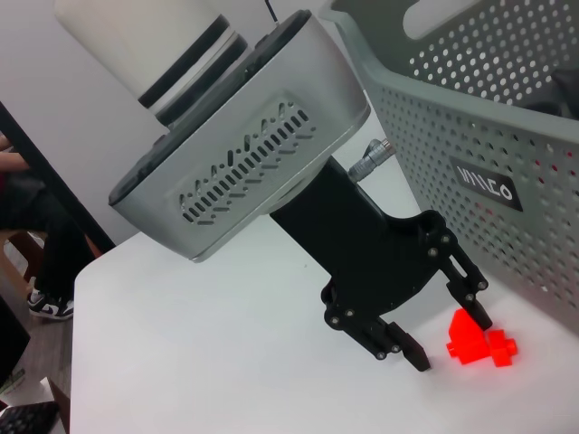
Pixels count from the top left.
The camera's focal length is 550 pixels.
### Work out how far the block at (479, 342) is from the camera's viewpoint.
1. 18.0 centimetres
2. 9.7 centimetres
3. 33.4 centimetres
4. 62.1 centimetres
3.

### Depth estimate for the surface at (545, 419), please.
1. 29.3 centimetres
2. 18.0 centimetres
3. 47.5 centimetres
1.

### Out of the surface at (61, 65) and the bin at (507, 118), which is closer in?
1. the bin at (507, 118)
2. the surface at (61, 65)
1.

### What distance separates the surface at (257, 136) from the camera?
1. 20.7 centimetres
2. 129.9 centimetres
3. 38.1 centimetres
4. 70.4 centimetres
1.

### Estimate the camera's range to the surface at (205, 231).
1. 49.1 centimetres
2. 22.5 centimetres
2.

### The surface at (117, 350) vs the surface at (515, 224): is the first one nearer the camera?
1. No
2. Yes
1.

